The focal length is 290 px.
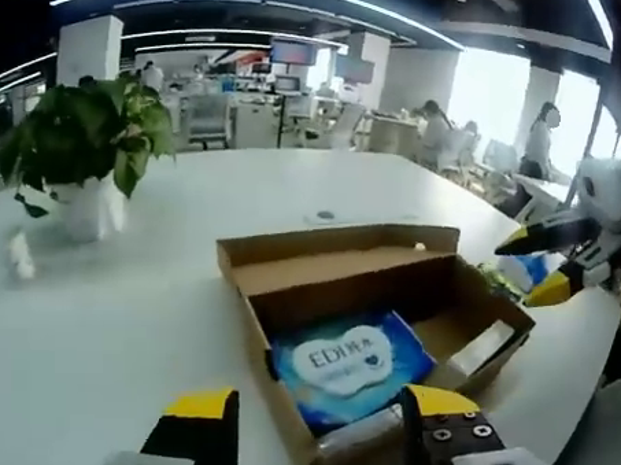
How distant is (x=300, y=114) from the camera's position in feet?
15.827

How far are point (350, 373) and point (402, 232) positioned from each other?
28.6cm

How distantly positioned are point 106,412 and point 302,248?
34.4cm

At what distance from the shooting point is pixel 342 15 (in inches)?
174.11

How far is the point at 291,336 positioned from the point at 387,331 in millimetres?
111

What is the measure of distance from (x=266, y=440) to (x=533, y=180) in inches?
110.83

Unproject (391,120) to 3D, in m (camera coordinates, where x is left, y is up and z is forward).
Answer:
(-1.100, 1.586, 3.716)

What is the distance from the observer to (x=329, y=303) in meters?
0.299

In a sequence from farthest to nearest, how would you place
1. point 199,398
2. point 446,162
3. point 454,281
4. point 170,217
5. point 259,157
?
point 446,162 > point 259,157 > point 170,217 > point 454,281 > point 199,398

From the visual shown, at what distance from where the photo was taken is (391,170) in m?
1.056

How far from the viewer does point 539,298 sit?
0.640ft

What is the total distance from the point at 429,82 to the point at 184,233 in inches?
245.08

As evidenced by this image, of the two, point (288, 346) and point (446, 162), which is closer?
point (288, 346)

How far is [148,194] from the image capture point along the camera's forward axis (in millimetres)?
633

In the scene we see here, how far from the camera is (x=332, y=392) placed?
0.232m

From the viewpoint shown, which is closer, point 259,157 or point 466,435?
point 466,435

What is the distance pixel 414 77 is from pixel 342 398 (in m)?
6.671

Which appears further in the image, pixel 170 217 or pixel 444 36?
pixel 444 36

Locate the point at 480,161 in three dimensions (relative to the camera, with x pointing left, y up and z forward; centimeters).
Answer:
(-275.5, 123.9, 407.1)

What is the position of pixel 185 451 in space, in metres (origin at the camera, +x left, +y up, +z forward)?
(0.036, -0.060, 0.058)

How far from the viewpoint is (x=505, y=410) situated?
0.237 m

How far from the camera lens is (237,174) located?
0.797 m

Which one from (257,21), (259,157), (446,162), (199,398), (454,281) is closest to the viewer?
(199,398)
